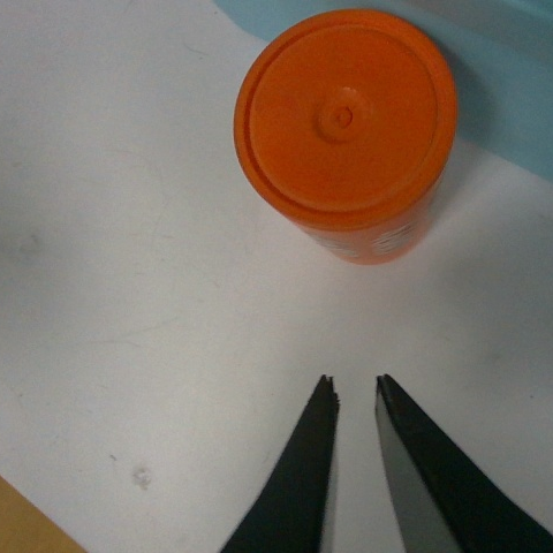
> What is the forward (approach-axis) distance from the jaw tips to the orange cylinder @ 346,114?
2.9 cm
> Work out how far left or right the orange cylinder @ 346,114 is from the claw.
0.2 cm to the right
